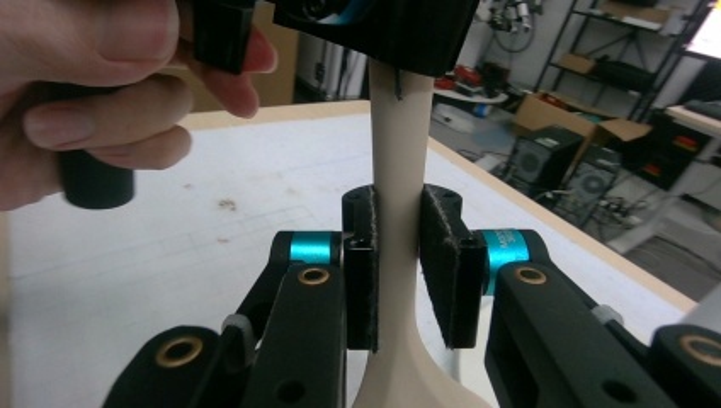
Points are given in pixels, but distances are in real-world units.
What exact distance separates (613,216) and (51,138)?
7.314ft

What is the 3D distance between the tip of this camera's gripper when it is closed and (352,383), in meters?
0.177

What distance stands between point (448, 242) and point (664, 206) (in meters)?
2.020

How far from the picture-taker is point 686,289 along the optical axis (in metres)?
1.481

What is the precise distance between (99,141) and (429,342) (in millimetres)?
250

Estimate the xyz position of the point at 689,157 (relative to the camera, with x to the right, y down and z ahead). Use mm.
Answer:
(1902, -267, 2119)

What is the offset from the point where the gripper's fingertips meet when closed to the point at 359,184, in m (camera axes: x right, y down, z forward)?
(-0.009, -0.030, 0.349)

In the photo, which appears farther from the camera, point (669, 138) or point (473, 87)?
point (473, 87)

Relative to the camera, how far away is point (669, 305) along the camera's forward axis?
0.374 metres

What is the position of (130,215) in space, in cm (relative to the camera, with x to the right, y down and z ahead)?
(-21.4, 1.1, 34.2)

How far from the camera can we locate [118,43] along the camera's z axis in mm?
96

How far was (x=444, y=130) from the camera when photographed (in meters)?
2.526

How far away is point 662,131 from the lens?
7.354ft

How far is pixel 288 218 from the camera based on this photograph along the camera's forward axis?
38.1 cm

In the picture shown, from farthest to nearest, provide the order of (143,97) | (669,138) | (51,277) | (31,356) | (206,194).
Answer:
1. (669,138)
2. (206,194)
3. (51,277)
4. (31,356)
5. (143,97)

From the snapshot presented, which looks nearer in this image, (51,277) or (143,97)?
(143,97)

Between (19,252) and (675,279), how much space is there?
203.2cm

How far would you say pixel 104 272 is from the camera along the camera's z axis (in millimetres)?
284

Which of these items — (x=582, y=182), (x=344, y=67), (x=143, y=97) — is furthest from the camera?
(x=582, y=182)

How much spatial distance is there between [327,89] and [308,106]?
5.228 feet

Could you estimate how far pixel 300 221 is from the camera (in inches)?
14.93

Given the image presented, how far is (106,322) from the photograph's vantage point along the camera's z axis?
252mm

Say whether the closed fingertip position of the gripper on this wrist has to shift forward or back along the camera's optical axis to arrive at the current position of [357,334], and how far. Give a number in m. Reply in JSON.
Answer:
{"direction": "back", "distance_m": 0.033}

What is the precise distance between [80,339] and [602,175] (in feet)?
5.828

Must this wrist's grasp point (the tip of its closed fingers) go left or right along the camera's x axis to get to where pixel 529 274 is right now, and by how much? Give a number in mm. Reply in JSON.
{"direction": "right", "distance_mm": 22}

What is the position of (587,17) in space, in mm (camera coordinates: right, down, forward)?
(1638, -1339, 2642)

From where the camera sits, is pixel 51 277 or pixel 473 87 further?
pixel 473 87
